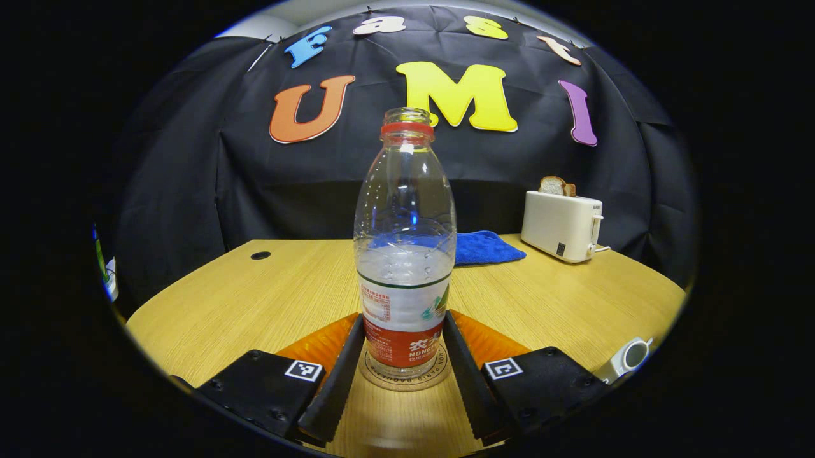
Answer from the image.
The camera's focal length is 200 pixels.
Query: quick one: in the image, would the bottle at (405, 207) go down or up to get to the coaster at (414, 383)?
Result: Down
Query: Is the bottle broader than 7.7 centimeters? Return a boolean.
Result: False
